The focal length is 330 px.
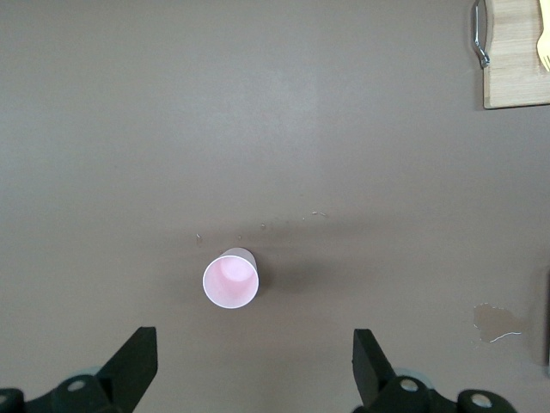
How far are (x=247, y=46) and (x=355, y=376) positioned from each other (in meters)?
0.467

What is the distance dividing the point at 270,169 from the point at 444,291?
13.72 inches

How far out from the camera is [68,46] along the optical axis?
48.2 cm

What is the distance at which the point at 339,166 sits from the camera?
1.680 feet

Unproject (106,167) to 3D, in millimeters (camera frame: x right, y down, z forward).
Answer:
(-265, -66, 512)

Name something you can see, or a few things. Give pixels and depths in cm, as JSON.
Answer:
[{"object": "cup", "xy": [230, 279], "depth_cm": 53.5}]

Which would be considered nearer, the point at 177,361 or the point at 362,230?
the point at 362,230

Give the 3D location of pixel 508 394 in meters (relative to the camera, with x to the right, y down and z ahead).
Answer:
(0.402, 0.321, 0.576)

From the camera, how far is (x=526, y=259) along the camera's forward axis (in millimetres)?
536

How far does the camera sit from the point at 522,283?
0.543 m

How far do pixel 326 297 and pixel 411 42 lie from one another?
41.0 cm

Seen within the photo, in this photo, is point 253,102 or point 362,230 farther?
point 362,230

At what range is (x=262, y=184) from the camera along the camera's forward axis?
1.695 ft

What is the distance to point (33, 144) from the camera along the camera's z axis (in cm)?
50.6

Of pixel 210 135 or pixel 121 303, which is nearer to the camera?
pixel 210 135

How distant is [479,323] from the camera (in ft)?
1.821

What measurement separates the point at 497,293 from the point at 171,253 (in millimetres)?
539

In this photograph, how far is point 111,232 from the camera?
529mm
